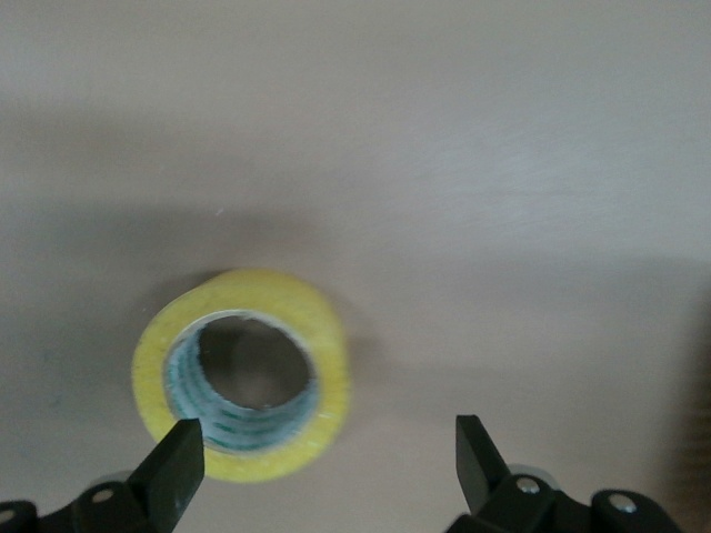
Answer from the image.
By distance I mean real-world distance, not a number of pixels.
What distance is there between the point at (x=569, y=373) and the point at (x=282, y=200)?
Answer:
20.8 centimetres
If you measured straight from the point at (x=694, y=208) to the point at (x=280, y=267) with a ruler, what would you get?
Answer:
25.2 centimetres
What's the depth to the point at (x=378, y=363)?
Answer:
26.4 centimetres
What's the range from the camera to the point at (x=118, y=245)?
Answer:
24.7 centimetres
Depth reading at the point at (x=694, y=208)?
Answer:
25.7 centimetres
Quick one: depth of the point at (x=484, y=231)?
Answer:
25.4 centimetres
camera to the point at (x=282, y=200) distance pls
Answer:
24.7 centimetres
Estimate how far from the lens the point at (x=569, y=373) is.
Answer:
27.1 centimetres
